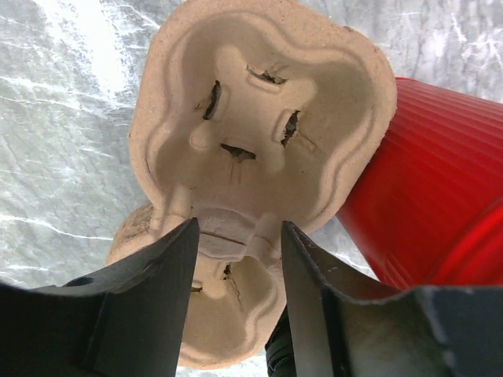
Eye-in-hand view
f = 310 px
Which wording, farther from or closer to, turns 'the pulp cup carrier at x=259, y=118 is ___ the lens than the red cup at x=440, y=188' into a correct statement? farther from
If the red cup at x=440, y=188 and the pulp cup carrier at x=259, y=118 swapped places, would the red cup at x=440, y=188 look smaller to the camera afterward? yes
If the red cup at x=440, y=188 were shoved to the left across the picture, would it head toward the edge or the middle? the middle
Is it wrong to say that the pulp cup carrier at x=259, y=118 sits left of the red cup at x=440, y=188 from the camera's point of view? no
